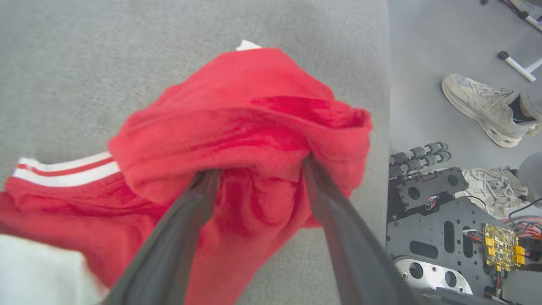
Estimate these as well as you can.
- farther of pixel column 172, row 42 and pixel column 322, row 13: pixel column 322, row 13
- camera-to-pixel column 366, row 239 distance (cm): 6
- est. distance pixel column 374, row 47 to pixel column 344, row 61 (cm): 5
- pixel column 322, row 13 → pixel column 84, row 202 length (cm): 30
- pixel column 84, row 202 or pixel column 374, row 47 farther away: pixel column 374, row 47
